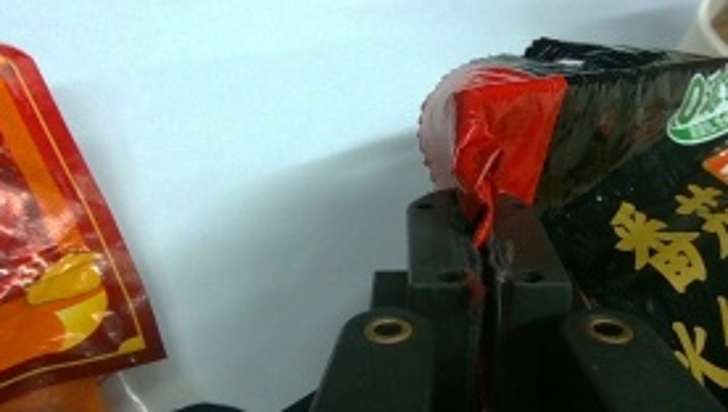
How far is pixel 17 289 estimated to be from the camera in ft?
0.437

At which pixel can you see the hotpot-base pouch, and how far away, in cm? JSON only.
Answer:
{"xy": [668, 262], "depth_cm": 10.7}

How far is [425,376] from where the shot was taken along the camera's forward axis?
0.208 feet

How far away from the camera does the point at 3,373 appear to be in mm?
120

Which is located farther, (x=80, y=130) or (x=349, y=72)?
(x=349, y=72)

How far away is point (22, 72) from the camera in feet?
0.482

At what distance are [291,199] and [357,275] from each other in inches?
1.24

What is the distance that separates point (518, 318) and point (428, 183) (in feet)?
0.381

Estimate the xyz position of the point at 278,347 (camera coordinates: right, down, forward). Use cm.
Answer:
(-2.2, 3.6, 14.8)

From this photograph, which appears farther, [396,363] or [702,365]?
[702,365]

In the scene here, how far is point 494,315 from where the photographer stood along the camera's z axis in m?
0.078

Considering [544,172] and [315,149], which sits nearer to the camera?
[544,172]

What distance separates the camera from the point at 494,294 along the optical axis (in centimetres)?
7.9

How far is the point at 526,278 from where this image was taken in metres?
0.078

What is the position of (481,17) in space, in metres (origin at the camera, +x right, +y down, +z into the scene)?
(0.052, -0.083, 0.251)

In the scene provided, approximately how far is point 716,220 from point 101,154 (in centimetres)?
16.1

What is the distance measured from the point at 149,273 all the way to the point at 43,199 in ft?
0.098

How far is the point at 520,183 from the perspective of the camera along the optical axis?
0.359 feet
